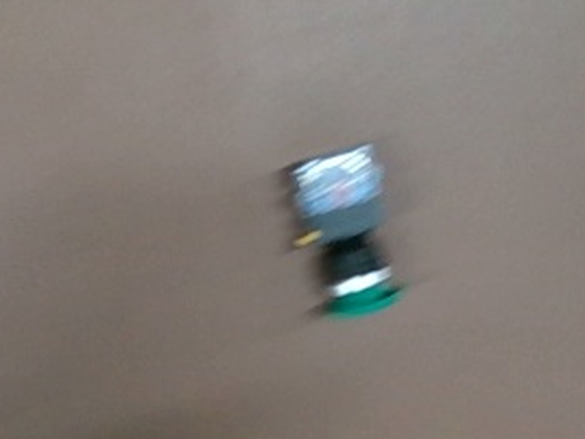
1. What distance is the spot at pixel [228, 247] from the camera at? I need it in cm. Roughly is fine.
43 centimeters
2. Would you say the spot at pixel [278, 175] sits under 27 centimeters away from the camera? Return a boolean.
False
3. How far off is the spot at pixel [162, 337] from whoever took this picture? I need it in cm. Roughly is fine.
43 centimeters
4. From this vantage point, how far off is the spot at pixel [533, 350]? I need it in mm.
446 millimeters
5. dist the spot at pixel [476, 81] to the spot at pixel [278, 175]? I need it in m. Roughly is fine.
0.11 meters
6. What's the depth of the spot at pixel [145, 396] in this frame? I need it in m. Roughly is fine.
0.43 meters
